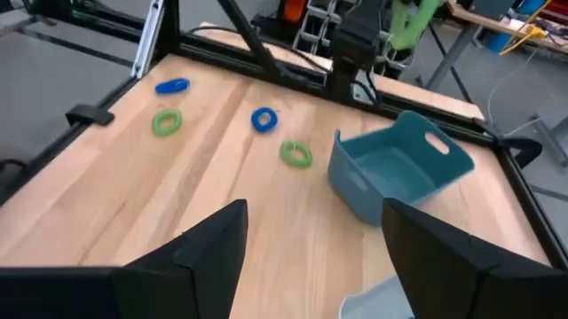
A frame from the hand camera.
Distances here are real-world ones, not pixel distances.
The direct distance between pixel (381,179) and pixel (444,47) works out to 134 inches.
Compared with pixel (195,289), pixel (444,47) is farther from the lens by 122 inches.
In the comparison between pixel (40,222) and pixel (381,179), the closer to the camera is pixel (40,222).
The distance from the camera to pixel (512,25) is 68 inches.
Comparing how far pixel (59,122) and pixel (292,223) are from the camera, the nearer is pixel (292,223).
